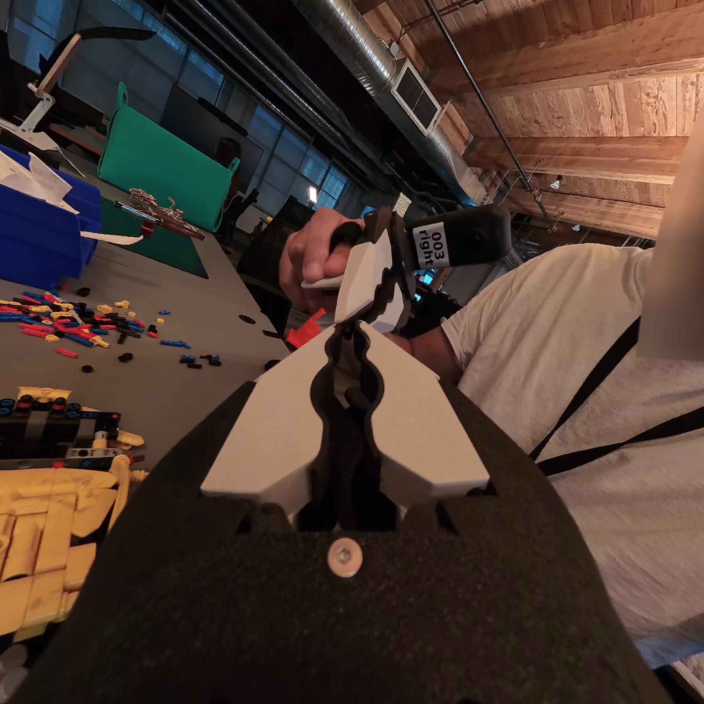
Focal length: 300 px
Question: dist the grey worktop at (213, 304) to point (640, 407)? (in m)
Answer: approximately 0.648 meters

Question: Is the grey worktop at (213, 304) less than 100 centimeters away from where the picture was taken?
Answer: yes

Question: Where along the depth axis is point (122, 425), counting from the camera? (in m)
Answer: approximately 0.247 meters

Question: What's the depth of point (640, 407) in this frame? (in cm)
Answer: approximately 30.2 centimeters

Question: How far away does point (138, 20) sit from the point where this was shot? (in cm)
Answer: approximately 449.9 centimeters

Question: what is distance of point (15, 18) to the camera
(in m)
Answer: approximately 4.252 meters

